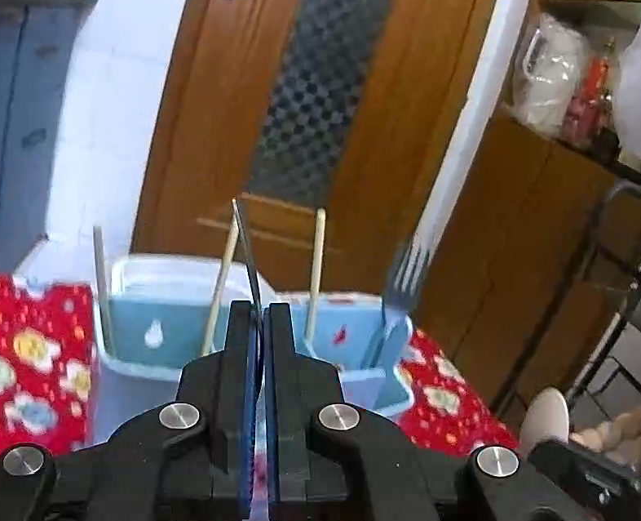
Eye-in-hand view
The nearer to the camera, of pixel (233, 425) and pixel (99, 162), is pixel (233, 425).
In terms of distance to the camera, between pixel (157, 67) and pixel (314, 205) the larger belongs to pixel (314, 205).
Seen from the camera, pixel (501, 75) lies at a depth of 136 cm.
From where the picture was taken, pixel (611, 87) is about 99 cm away.
